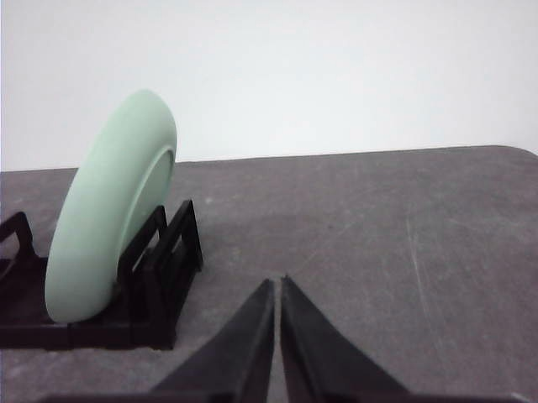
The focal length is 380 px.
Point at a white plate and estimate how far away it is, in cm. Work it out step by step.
Location: (122, 180)
Endpoints: (50, 316), (164, 103)
Span in pixels = √((164 − 50)² + (316 − 103)²) = 242 px
Real span ≈ 17.4 cm
Depth = focal length × real span ÷ span in pixels = 380 × 17.4 ÷ 242 = 27.3 cm
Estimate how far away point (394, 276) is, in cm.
37.5
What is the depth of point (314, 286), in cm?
36.6
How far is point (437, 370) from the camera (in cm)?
27.4
